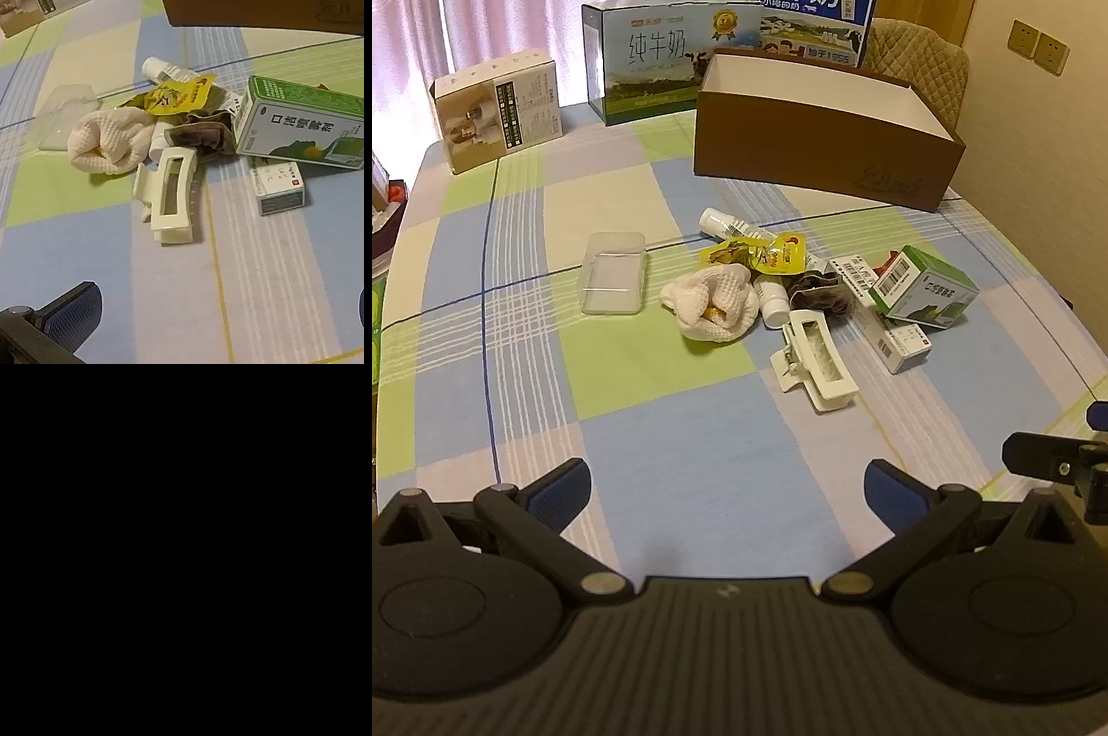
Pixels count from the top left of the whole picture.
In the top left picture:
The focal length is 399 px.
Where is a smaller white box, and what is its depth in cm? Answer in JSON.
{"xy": [279, 188], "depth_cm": 30.0}
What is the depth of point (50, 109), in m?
0.47
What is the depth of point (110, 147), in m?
0.35
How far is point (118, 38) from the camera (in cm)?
54.1
